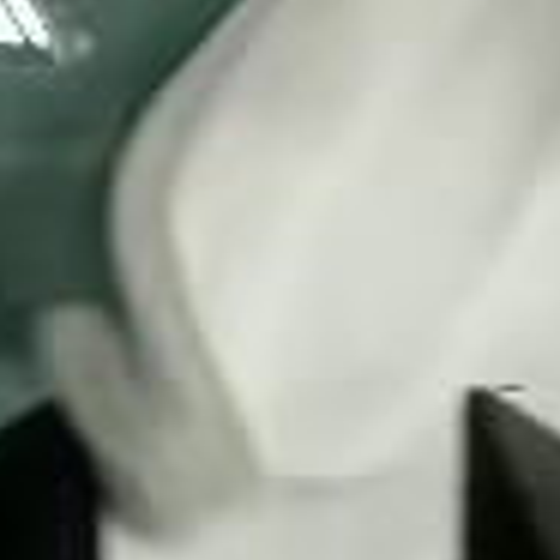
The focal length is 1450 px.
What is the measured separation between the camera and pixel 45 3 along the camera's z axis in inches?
5.28

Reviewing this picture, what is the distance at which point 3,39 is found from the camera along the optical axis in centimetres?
13.5

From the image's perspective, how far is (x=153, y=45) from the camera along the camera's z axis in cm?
14.6

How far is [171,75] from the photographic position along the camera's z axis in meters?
0.15

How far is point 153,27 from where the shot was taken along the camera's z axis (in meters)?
0.14

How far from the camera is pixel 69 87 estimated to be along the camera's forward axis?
145 millimetres
